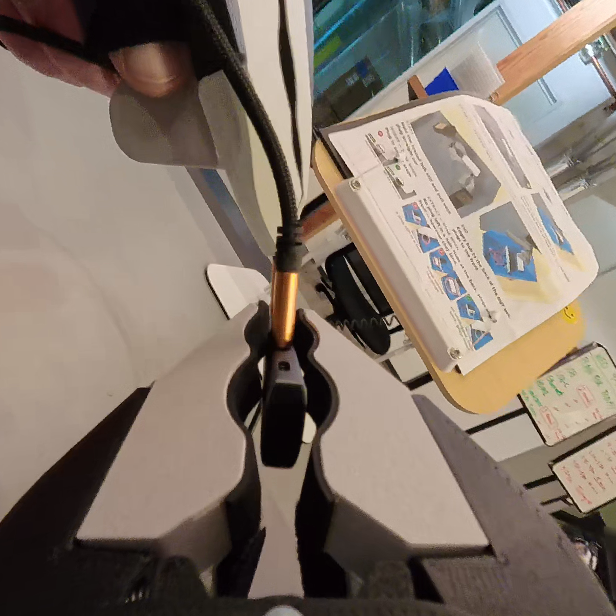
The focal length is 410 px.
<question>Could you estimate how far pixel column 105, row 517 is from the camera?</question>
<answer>6 centimeters</answer>
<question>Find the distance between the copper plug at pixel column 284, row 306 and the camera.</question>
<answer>12 centimeters</answer>
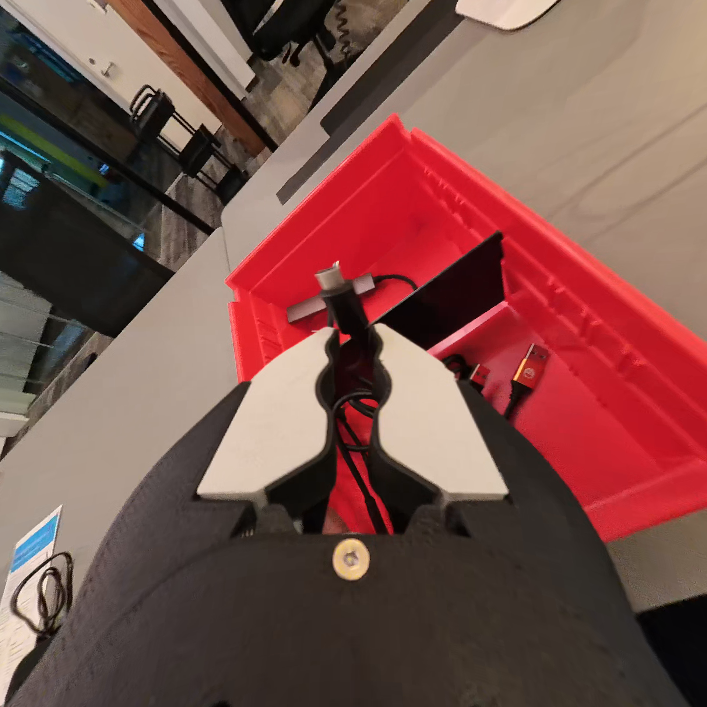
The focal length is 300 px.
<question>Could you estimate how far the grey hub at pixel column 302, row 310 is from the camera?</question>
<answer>33 centimeters</answer>
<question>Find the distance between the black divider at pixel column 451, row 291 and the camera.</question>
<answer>20 centimeters</answer>
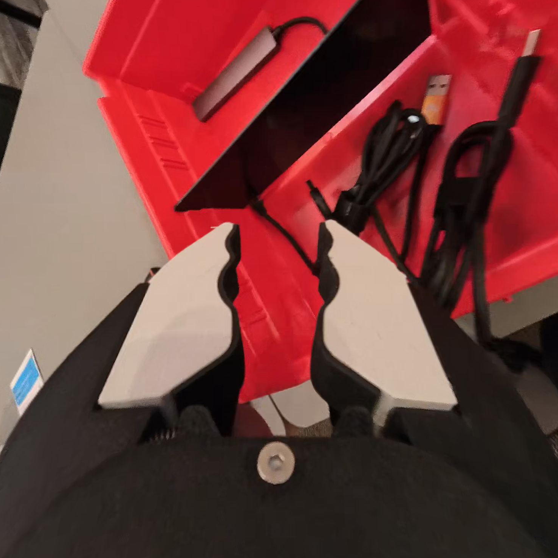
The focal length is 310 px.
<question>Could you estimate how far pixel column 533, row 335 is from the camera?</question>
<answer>61 centimeters</answer>
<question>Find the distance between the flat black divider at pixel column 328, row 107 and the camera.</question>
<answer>19 centimeters</answer>
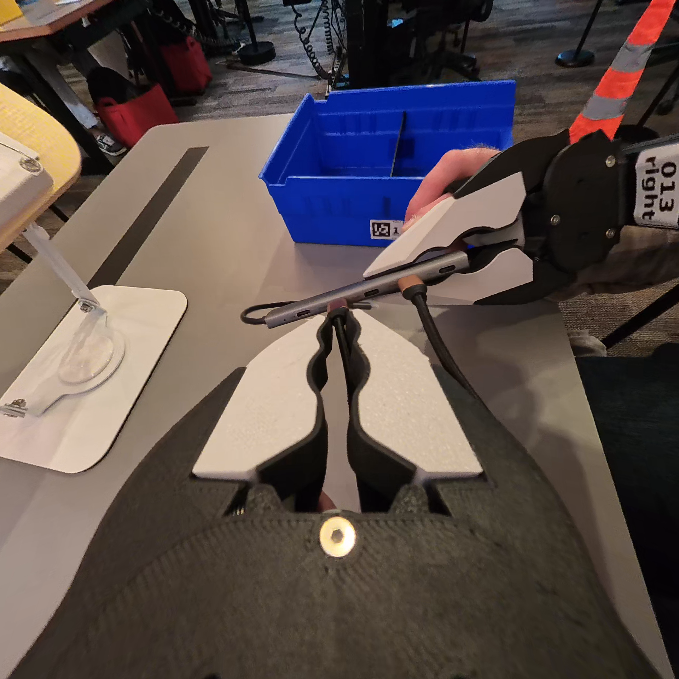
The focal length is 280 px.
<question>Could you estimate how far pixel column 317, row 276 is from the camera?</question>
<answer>37 centimeters</answer>
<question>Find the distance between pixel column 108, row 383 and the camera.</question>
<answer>32 centimeters</answer>
